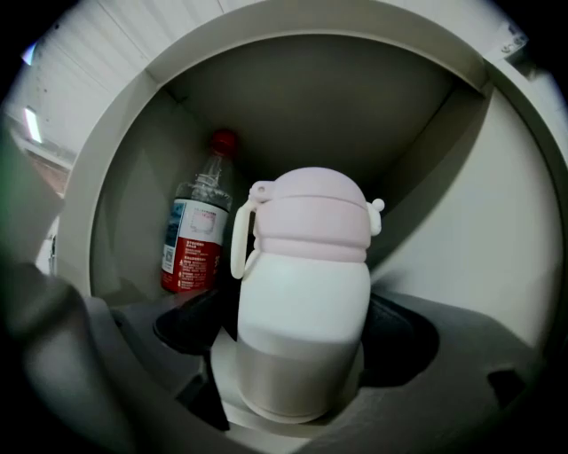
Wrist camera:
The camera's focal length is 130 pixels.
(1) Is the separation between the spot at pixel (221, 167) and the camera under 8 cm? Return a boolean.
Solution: False
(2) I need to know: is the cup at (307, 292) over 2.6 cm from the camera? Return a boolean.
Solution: True
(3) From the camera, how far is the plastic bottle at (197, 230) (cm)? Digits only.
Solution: 11.2
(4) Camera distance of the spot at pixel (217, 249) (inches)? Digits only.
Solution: 5.1
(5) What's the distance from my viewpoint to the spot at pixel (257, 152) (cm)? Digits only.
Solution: 17.3
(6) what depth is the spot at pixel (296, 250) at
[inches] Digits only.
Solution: 2.2
